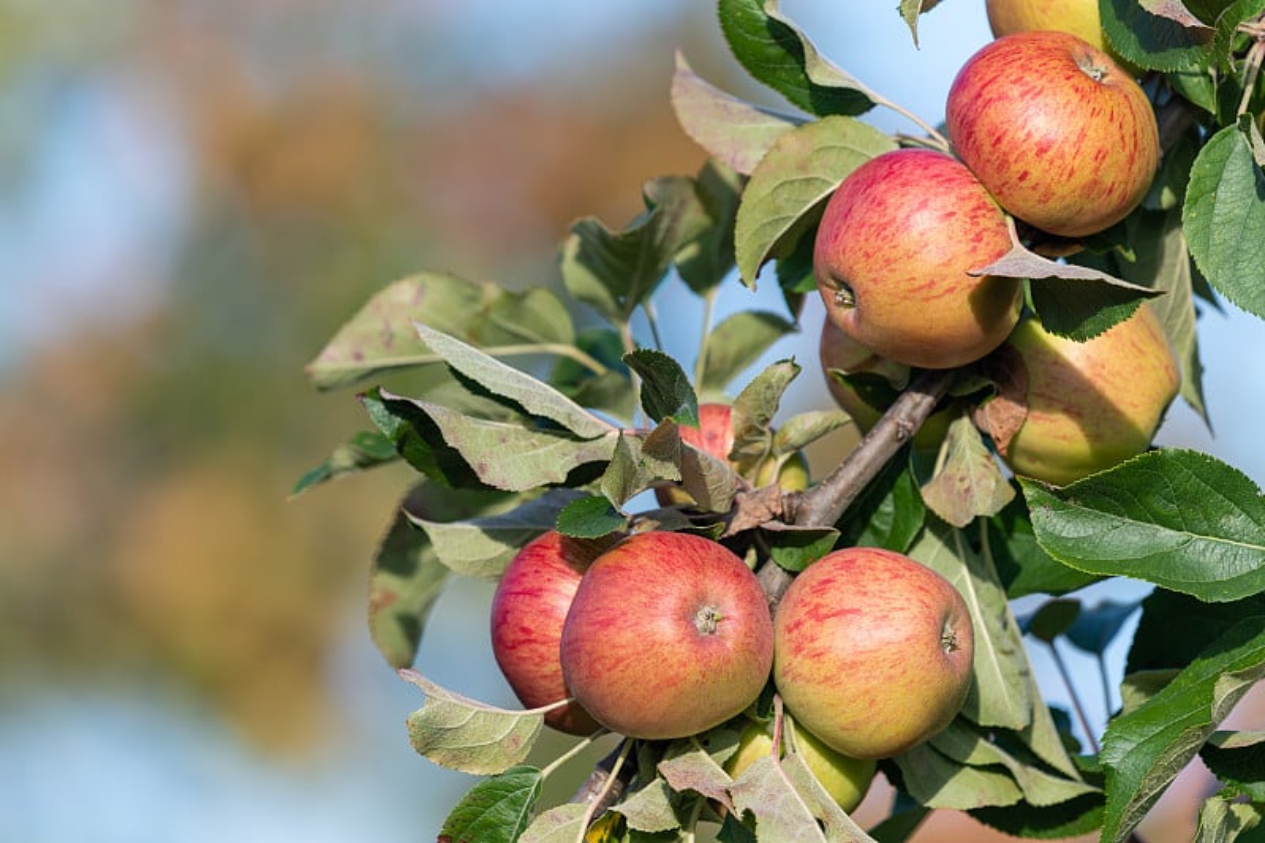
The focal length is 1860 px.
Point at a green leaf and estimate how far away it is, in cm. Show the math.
Location: (445, 313)
Edges: (305, 367), (562, 304)
Apparent size = √((562 - 305)² + (367 - 304)²) = 265 px
Actual size ≈ 9.9 cm
Depth = focal length × actual size / apparent size = 1860 × 9.9 / 265 = 69.5 cm
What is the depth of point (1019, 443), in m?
0.595
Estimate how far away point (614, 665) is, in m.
0.528
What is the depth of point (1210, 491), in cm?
51.7
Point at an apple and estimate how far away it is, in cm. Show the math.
Location: (916, 260)
Edges: (870, 160), (963, 362)
Apparent size = √((963 - 870)² + (362 - 160)²) = 222 px
Actual size ≈ 6.7 cm
Depth = focal length × actual size / apparent size = 1860 × 6.7 / 222 = 56.1 cm
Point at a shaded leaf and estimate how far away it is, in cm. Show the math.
Location: (513, 385)
Edges: (415, 326), (604, 434)
Apparent size = √((604 - 415)² + (434 - 326)²) = 218 px
Actual size ≈ 6.7 cm
Depth = focal length × actual size / apparent size = 1860 × 6.7 / 218 = 57.2 cm
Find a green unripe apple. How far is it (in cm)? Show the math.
Location: (1090, 397)
Edges: (1011, 468), (1163, 332)
Apparent size = √((1163 - 1011)² + (468 - 332)²) = 204 px
Actual size ≈ 6.5 cm
Depth = focal length × actual size / apparent size = 1860 × 6.5 / 204 = 59.3 cm
